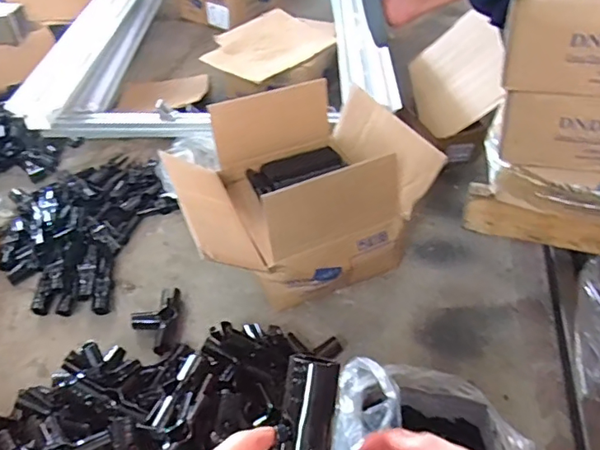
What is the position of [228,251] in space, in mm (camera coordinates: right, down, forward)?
(-119, 45, 866)

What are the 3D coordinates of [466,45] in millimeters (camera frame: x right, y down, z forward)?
(451, -484, 1408)

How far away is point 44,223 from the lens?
1096 mm

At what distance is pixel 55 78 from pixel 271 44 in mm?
639

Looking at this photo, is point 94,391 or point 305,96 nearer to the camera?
point 94,391

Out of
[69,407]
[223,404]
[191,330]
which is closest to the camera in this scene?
[223,404]

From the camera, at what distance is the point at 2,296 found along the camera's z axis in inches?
40.54

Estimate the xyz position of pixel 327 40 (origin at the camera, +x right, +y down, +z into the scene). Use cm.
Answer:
(8.4, -56.4, 159.2)

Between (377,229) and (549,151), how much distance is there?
0.326 metres

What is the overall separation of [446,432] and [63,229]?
0.838m

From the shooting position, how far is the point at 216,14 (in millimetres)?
2035

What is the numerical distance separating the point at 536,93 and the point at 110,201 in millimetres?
893

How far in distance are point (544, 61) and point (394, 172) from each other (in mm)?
312

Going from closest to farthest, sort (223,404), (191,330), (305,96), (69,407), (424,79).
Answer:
(223,404) < (69,407) < (191,330) < (305,96) < (424,79)

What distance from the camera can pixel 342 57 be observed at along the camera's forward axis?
1.346 m

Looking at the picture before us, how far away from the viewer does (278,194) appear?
908 millimetres

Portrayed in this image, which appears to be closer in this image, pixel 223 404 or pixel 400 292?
pixel 223 404

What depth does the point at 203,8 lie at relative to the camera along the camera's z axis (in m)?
2.022

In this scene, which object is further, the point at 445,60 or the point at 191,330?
the point at 445,60

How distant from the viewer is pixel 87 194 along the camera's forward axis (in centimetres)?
114.8

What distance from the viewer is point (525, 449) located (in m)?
0.746

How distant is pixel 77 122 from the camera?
1.268 meters

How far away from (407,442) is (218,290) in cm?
70.6
